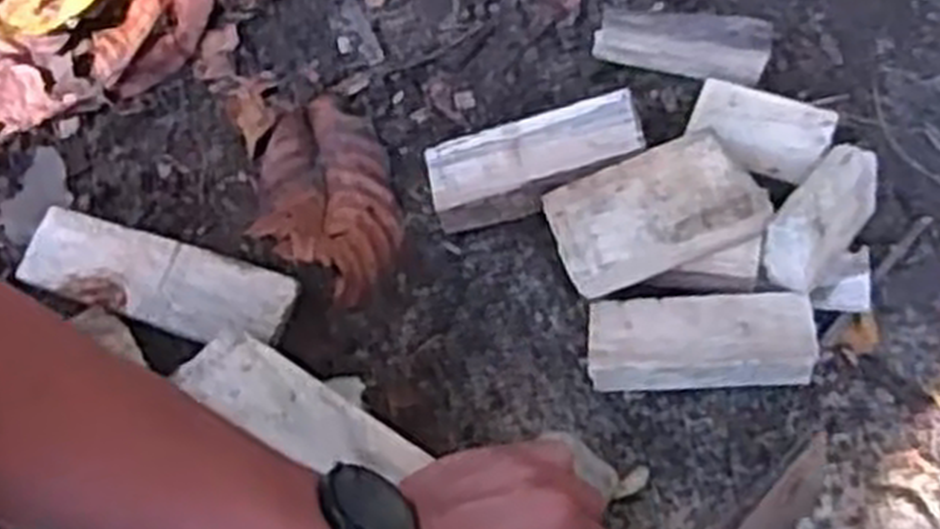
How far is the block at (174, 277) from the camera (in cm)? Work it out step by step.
Endpoints: (27, 243), (285, 323)
Actual span ≈ 14.6 cm
Span in pixels = √((285 − 27)² + (323 − 243)²) = 270 px
Focal length ≈ 1160 px
Depth = focal length × actual span ÷ span in pixels = 1160 × 14.6 ÷ 270 = 62.7 cm
